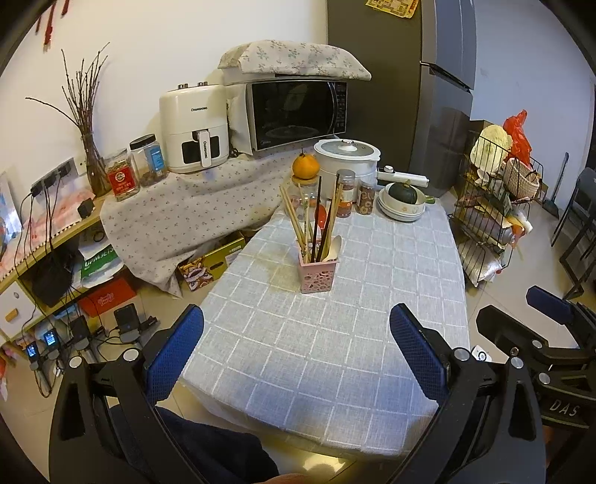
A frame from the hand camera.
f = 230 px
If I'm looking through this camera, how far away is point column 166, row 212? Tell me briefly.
It's roughly 665 millimeters from the lens.
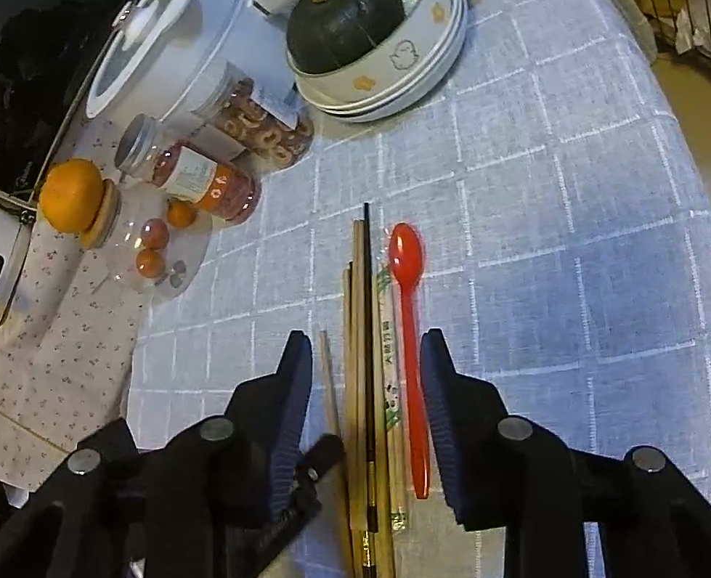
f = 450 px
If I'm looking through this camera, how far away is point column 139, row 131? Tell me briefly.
It's roughly 345 millimeters from the lens.
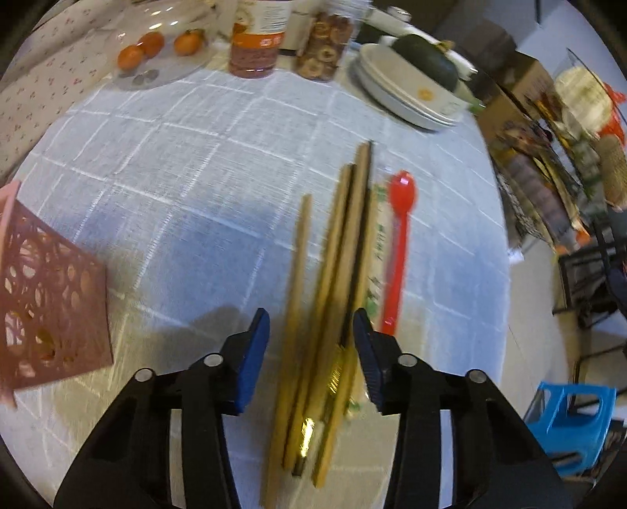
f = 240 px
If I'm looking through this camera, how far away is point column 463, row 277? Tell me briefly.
It's roughly 206 millimeters from the lens.
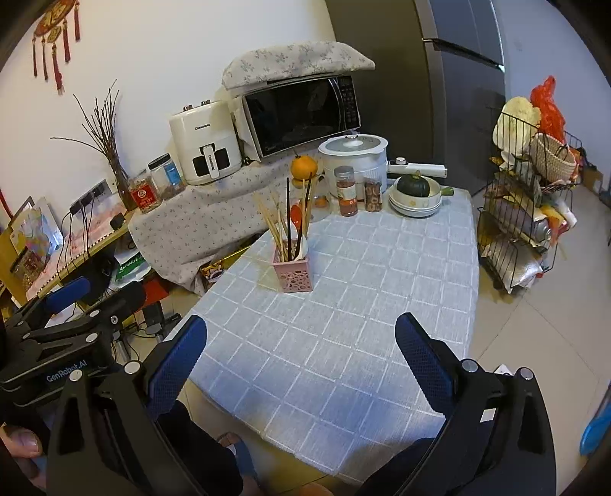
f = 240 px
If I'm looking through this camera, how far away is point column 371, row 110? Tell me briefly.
It's roughly 954 millimeters from the lens.
